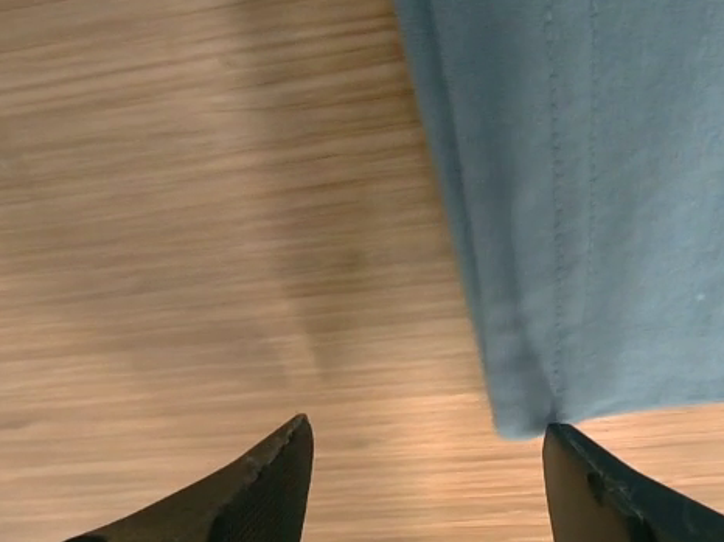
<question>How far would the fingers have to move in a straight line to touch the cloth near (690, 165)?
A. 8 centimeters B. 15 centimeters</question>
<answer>A.</answer>
